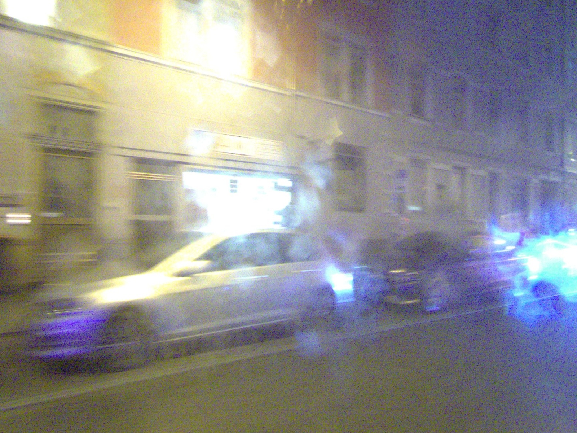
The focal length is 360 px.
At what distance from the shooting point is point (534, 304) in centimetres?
724

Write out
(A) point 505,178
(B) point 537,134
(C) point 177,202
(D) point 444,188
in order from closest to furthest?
(C) point 177,202 → (D) point 444,188 → (A) point 505,178 → (B) point 537,134

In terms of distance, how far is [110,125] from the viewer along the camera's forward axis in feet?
25.4

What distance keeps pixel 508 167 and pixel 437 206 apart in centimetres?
570

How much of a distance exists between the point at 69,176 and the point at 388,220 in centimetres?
974

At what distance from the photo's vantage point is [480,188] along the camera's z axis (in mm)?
16002

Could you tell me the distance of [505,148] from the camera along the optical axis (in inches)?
678

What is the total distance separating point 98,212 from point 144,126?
2.16 meters

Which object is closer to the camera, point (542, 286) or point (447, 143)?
point (542, 286)

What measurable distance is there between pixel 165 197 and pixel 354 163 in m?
7.68

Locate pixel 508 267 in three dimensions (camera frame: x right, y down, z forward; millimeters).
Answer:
(4645, 1041, 7751)

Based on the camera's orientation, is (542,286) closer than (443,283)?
No

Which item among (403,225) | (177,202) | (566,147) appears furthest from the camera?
(566,147)

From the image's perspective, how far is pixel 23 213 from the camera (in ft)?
22.6

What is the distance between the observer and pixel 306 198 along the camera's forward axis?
10.6 m

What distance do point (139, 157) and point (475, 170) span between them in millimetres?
13782

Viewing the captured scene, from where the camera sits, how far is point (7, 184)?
669 centimetres

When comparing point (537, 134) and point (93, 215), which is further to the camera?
point (537, 134)

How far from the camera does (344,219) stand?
450 inches

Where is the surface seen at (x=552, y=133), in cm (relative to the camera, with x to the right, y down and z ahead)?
(1420, -431, 1997)

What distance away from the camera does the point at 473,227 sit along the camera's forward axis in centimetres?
1570

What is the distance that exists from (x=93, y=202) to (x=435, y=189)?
39.4 feet

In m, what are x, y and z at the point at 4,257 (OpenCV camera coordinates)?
(-5.23, 0.72, 6.26)
